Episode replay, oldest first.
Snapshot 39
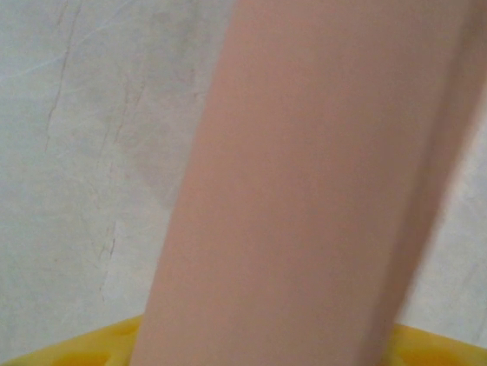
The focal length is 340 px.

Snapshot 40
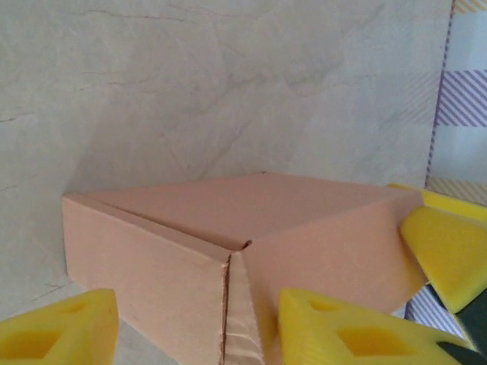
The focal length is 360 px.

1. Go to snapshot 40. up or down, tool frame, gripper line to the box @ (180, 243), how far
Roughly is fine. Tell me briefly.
A correction of 1 centimeter up.
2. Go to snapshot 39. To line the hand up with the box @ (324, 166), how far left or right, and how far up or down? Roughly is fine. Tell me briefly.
Slide 1 centimeter right and 5 centimeters up.
